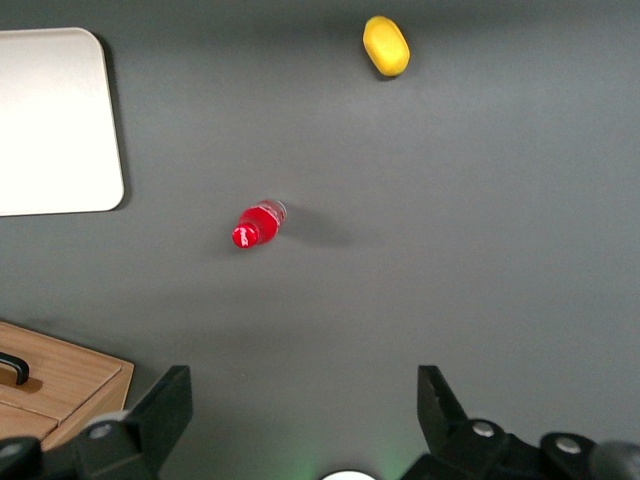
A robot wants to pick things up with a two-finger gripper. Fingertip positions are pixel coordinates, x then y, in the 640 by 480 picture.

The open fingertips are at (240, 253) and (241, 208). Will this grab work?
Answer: Yes

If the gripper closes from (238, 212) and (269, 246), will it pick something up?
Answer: Yes

